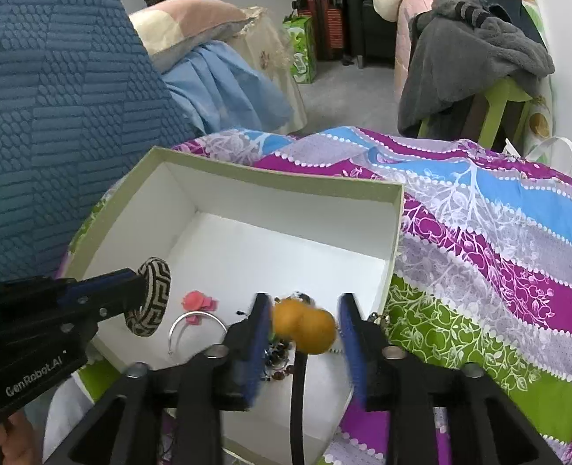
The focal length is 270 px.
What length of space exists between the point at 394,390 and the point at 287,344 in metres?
0.166

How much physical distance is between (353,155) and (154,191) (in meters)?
0.223

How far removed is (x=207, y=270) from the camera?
0.278 meters

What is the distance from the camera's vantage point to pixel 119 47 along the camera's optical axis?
0.679 feet

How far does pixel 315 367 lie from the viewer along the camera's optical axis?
0.667ft

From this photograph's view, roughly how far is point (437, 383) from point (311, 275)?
7.43 inches

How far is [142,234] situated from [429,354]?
0.977 ft

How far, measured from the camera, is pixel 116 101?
0.233 m

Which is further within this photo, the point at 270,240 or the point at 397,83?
the point at 397,83

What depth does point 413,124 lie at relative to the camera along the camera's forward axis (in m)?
0.745

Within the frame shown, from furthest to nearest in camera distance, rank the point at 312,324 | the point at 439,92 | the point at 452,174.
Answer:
1. the point at 439,92
2. the point at 452,174
3. the point at 312,324

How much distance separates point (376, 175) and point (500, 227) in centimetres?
15.7

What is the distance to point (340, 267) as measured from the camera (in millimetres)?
247

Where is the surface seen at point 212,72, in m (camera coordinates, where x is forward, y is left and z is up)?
(0.398, 0.133, 0.278)

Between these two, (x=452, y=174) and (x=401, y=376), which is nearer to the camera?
(x=401, y=376)

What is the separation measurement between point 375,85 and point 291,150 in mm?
1142

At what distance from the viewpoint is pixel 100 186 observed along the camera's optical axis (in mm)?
245

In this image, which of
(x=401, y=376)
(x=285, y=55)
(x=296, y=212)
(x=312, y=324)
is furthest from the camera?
(x=285, y=55)

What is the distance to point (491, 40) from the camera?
0.334m

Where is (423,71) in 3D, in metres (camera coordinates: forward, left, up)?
(0.562, -0.364, 0.436)

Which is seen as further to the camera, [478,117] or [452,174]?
[478,117]

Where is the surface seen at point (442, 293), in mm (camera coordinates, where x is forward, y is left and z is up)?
(209, -140, -55)

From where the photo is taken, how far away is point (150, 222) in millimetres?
264
